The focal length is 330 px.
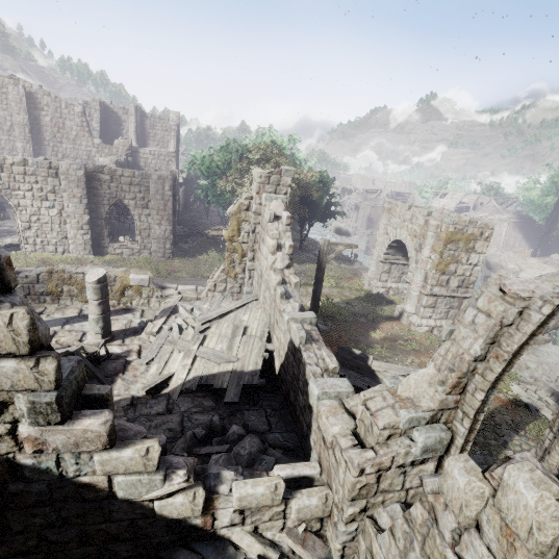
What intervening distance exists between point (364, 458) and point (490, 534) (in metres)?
1.84

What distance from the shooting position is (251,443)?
20.9 feet

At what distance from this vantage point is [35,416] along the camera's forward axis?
330cm

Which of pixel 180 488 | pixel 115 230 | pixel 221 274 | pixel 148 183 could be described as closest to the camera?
pixel 180 488

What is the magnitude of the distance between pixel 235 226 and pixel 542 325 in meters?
10.4

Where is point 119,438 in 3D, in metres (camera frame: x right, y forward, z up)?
(-1.88, 3.97, -1.89)

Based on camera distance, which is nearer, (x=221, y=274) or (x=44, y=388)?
(x=44, y=388)

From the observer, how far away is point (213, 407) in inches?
327

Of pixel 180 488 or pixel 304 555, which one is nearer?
pixel 180 488

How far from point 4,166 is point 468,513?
2684 cm

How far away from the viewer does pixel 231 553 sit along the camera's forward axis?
4.39 m

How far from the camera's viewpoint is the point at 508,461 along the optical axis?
2.66m

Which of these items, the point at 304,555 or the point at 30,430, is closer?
the point at 30,430

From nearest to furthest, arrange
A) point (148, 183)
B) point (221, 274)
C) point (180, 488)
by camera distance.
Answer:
1. point (180, 488)
2. point (221, 274)
3. point (148, 183)

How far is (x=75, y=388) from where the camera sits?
3699 millimetres

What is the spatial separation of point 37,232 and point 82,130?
2109 cm

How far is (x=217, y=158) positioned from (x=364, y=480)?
32226 millimetres

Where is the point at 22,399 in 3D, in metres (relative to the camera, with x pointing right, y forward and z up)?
(-2.40, 3.22, -1.13)

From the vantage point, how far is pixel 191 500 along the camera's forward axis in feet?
13.6

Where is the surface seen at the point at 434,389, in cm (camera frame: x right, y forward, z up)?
(215, 440, -153)

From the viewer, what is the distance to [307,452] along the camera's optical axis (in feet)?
22.8

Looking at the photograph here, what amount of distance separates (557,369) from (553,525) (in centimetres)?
2035

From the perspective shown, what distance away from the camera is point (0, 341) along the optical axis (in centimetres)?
300
